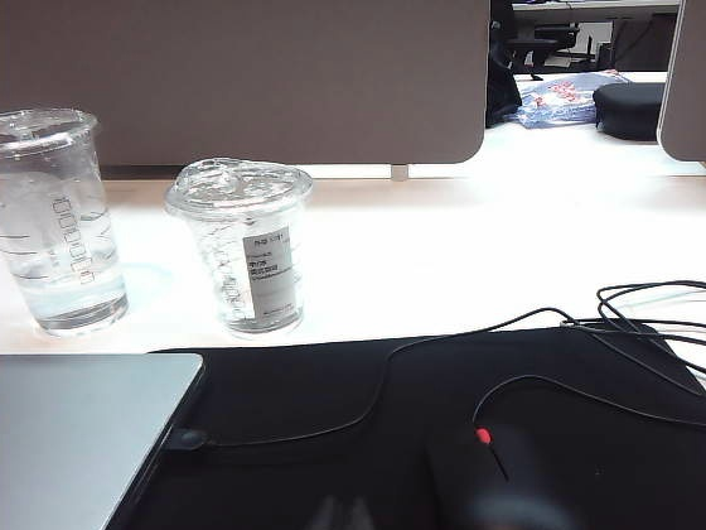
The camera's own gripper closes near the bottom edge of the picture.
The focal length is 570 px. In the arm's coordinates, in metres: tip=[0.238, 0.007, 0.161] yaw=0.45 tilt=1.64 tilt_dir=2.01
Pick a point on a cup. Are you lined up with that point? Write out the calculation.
Cup: at (53, 234)
Going straight down, the gripper lands: below the image
Offset right in the image: about -0.228 m
Offset up in the image: about 0.289 m
Image right, in the arm's axes = (cos(yaw), sin(yaw)) = (cos(0.45), sin(0.45)) = (0.900, 0.435)
Image up, in the arm's axes = (-sin(yaw), cos(yaw)) = (-0.435, 0.900)
Move = offset right * image right + offset up * image up = -0.228 * (0.900, 0.435) + 0.289 * (-0.435, 0.900) = (-0.331, 0.161) m
Target = tip + move = (0.238, 0.007) + (-0.331, 0.161) = (-0.093, 0.168) m
Length of the move = sqrt((-0.331)^2 + 0.161^2) = 0.368 m
Lined up (within 0.02 m)? 0.368 >= 0.02, so no
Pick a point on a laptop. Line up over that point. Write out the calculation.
Laptop: at (81, 422)
Going straight down, the gripper lands: below the image
Offset right in the image: about -0.166 m
Offset up in the image: about 0.171 m
Image right, in the arm's axes = (cos(yaw), sin(yaw)) = (cos(0.45), sin(0.45)) = (0.900, 0.435)
Image up, in the arm's axes = (-sin(yaw), cos(yaw)) = (-0.435, 0.900)
Move = offset right * image right + offset up * image up = -0.166 * (0.900, 0.435) + 0.171 * (-0.435, 0.900) = (-0.224, 0.082) m
Target = tip + move = (0.238, 0.007) + (-0.224, 0.082) = (0.014, 0.089) m
Length of the move = sqrt((-0.224)^2 + 0.082^2) = 0.239 m
Lined up before the move (within 0.02 m)? 0.239 >= 0.02, so no
